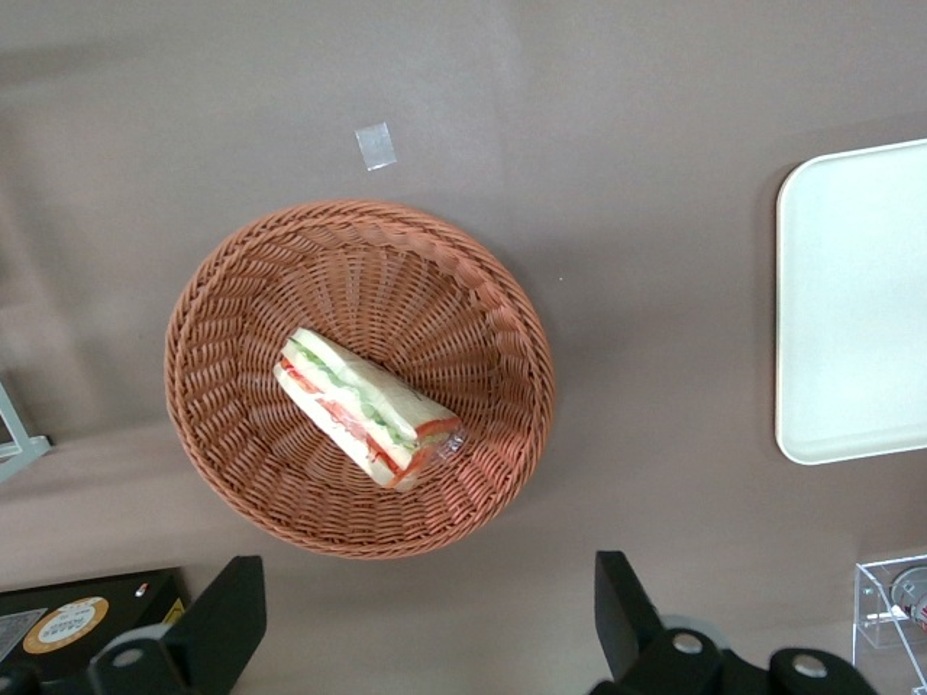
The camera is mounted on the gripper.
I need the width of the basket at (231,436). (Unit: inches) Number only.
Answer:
11.6
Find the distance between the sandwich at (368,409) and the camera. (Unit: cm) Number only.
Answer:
38.7
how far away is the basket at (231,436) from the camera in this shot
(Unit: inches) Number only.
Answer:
18.3
